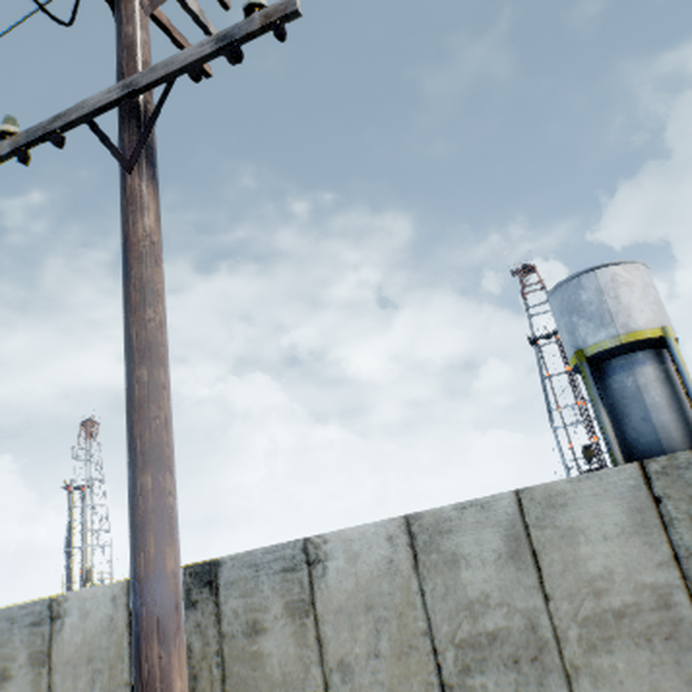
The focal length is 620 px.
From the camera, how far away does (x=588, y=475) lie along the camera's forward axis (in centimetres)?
620

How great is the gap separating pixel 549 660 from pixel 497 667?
0.50 m

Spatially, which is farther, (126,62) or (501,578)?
(501,578)

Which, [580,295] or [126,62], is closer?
[126,62]

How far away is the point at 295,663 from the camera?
22.6 feet

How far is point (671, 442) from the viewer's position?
21826mm

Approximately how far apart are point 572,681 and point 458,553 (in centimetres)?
144

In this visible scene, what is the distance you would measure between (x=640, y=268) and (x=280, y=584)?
848 inches

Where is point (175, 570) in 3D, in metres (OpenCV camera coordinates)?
(-0.74, 0.96, 2.80)

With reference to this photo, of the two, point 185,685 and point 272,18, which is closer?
point 185,685

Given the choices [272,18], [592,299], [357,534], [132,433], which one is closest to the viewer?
[132,433]

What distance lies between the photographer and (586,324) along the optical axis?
23695mm

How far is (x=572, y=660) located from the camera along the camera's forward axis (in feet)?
19.3

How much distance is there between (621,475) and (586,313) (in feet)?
62.4

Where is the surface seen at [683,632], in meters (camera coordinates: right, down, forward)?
(2.95, 2.47, 5.59)

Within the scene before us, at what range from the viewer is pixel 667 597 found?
5699 mm

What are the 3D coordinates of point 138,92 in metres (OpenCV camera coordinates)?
(-1.23, -1.52, 3.59)

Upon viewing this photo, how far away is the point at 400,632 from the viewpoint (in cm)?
654

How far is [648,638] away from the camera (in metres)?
5.68

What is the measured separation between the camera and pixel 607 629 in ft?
19.1

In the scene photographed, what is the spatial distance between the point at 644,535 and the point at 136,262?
5167mm

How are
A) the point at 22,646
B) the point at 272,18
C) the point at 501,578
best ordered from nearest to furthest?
the point at 272,18
the point at 501,578
the point at 22,646

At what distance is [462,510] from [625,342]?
18.6 metres
